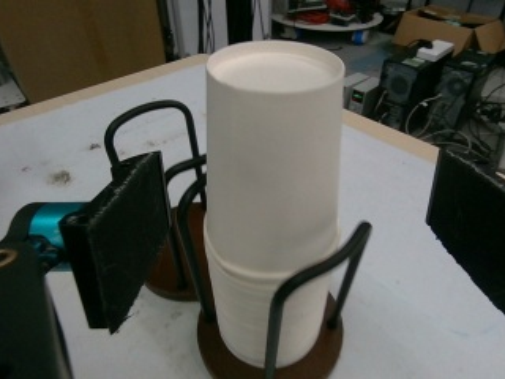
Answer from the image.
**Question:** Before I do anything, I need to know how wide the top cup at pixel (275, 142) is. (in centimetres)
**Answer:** About 5.4 cm

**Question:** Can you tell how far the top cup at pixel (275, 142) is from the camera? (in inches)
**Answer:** About 4.9 in

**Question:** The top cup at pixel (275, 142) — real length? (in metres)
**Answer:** About 0.104 m

